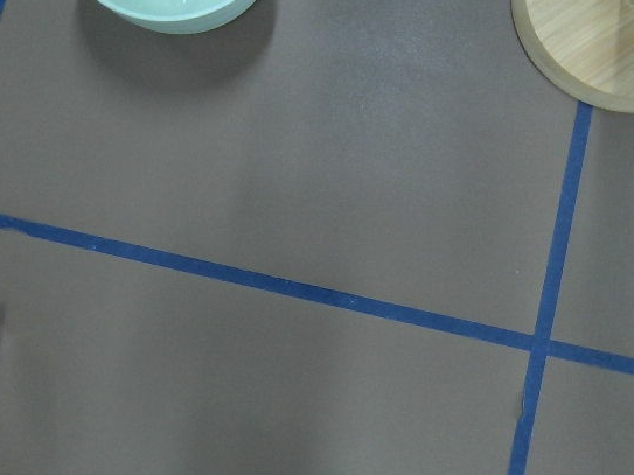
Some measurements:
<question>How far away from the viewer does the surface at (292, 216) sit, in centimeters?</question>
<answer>Depth: 34.7 cm.</answer>
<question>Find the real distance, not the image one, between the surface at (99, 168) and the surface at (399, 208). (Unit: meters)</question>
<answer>0.198 m</answer>
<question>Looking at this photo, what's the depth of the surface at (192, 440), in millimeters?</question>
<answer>It's roughly 333 mm from the lens.</answer>
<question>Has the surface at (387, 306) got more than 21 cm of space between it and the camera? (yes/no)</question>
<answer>yes</answer>
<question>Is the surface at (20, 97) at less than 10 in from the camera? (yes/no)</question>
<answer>no</answer>
